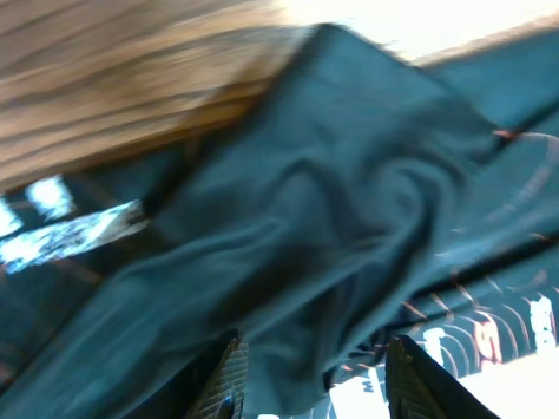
measured fingertip distance to the black garment at (410, 171) (inches) = 3.1
